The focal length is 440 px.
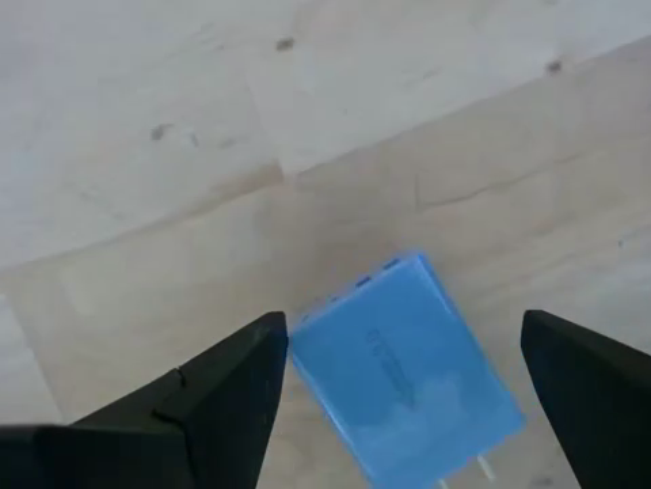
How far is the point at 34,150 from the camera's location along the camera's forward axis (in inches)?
5.56

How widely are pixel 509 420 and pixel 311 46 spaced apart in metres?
0.119

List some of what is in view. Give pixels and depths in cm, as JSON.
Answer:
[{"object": "light blue block", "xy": [407, 374], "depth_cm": 10.5}]

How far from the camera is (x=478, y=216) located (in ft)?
0.448

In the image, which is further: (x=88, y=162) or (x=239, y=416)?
(x=88, y=162)

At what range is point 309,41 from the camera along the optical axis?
13.5 cm

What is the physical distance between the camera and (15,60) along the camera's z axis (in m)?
0.140

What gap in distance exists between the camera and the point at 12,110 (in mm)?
141

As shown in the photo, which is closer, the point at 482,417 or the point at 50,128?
the point at 482,417

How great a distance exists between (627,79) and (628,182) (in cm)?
3.3

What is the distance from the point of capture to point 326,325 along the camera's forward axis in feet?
0.347

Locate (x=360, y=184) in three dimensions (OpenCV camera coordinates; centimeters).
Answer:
(1.1, -1.9, 13.8)

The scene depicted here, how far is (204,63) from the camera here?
0.137 meters

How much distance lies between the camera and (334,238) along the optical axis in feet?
0.457

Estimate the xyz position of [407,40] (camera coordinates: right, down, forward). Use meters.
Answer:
(0.025, -0.063, 0.134)

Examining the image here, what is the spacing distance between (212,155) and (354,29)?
58 millimetres

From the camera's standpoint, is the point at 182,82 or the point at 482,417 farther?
the point at 182,82

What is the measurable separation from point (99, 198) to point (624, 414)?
0.146m
